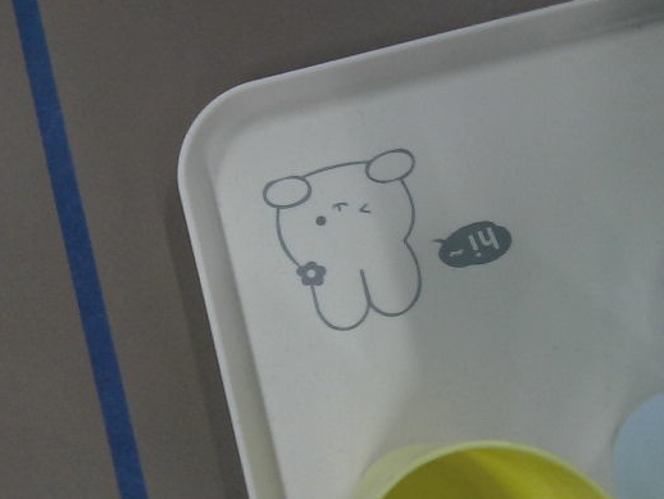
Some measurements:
> camera to the surface at (90,94) distance pls
23.5 centimetres
> distance camera the surface at (336,372)
22.7 centimetres
> How far back from the lens is the surface at (528,423)?
22.8 centimetres
> Depth estimate for the surface at (277,445), please.
22.2 centimetres
> Find the distance between the surface at (196,435) and the camera.
22.3 centimetres
> Depth to the surface at (365,225), please.
23.3 centimetres
> what depth is the surface at (50,312) at
22.6 centimetres
> how far is it the surface at (528,423) to the surface at (277,445)
9.5 centimetres
